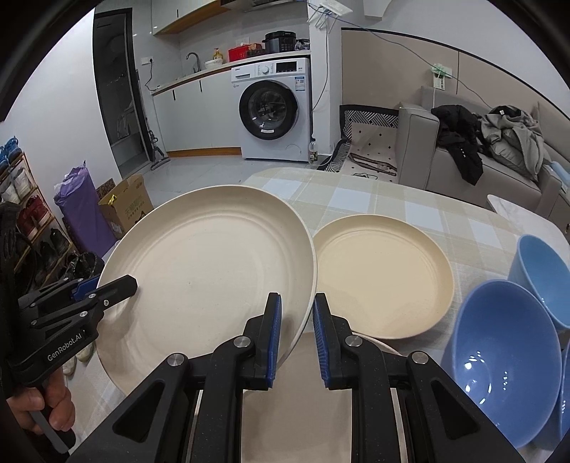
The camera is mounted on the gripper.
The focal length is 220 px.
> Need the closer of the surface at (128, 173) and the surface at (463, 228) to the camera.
The surface at (463, 228) is nearer the lens.
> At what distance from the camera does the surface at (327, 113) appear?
144 cm or so.
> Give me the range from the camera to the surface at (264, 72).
It's 128 cm away.
